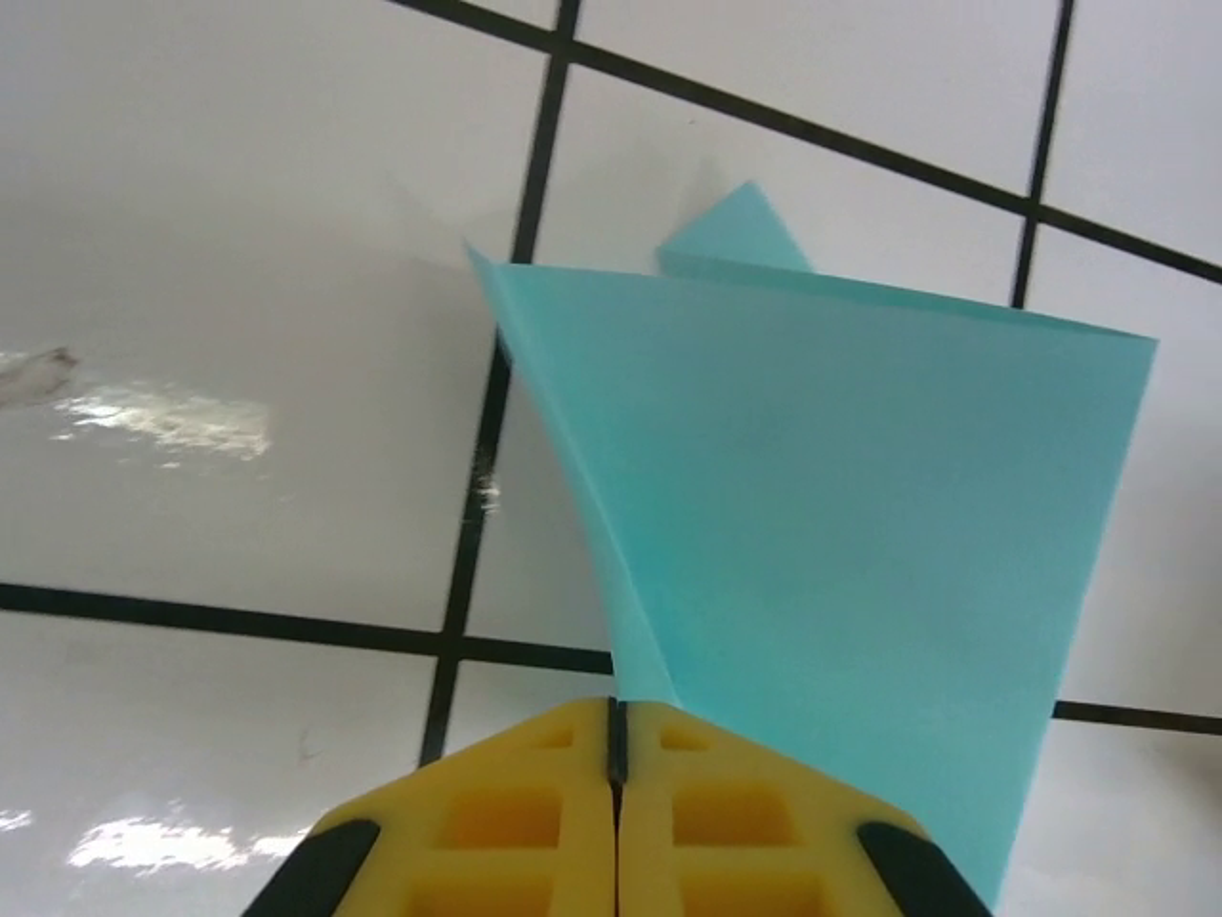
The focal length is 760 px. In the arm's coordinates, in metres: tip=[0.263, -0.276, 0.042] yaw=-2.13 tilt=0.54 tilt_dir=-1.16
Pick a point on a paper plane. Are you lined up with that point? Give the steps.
Paper plane: at (842, 516)
Spot straight below the gripper: (551, 662)
Offset right in the image ~ 0.054 m
Offset up in the image ~ 0.023 m
Image right, in the arm's axes = (cos(yaw), sin(yaw)) = (cos(-2.13), sin(-2.13)) = (-0.531, -0.848)
Image up, in the arm's axes = (-sin(yaw), cos(yaw)) = (0.848, -0.531)
Move = offset right * image right + offset up * image up = 0.054 * (-0.531, -0.848) + 0.023 * (0.848, -0.531) = (-0.009, -0.058) m
New position = tip + move = (0.263, -0.276) + (-0.009, -0.058) = (0.254, -0.334) m
Length of the move = sqrt((-0.009)**2 + (-0.058)**2) = 0.059 m
Lined up (within 0.02 m)? 0.059 >= 0.02, so no
